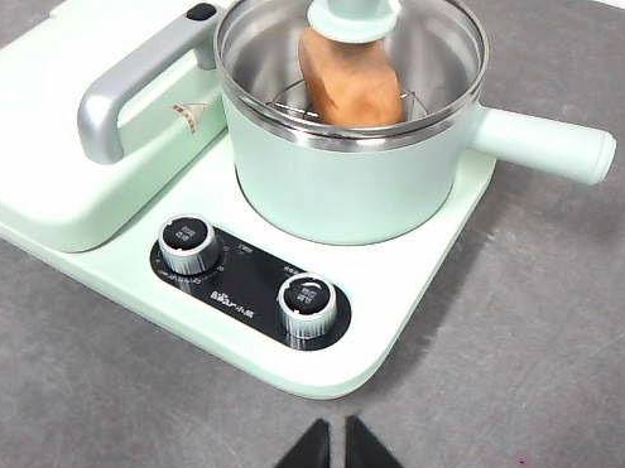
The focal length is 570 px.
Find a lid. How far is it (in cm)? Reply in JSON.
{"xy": [3, 154], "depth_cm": 35.5}
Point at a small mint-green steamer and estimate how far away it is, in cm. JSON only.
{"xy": [328, 183], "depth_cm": 31.7}
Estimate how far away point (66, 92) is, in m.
0.386
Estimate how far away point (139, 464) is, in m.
0.340
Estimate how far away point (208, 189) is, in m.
0.386
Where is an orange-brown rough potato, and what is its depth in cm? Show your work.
Location: (351, 78)
Endpoints: (305, 78), (395, 74)
Span in the image = sqrt((395 - 305)**2 + (78 - 74)**2) = 90 px
Actual span ~ 5.6 cm
Distance = focal length * actual span / span in the image = 570 * 5.6 / 90 = 35.5 cm
